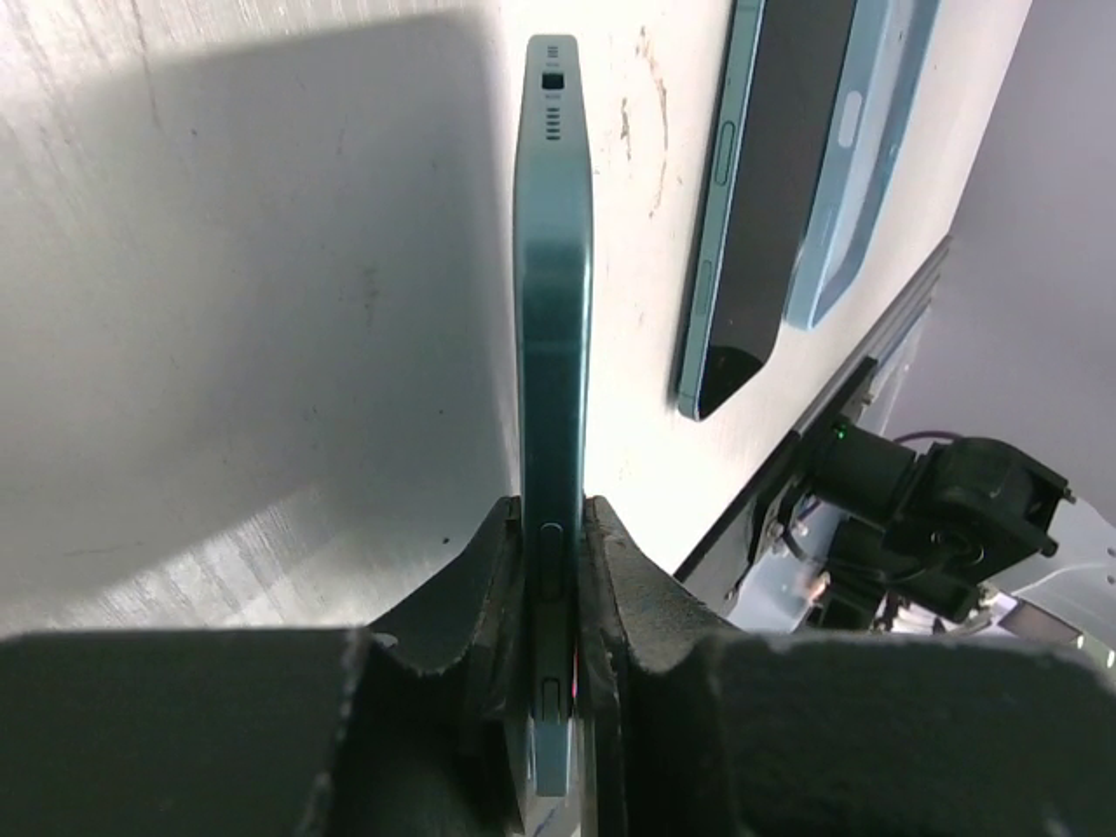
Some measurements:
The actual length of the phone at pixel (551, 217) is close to 12.5 cm.
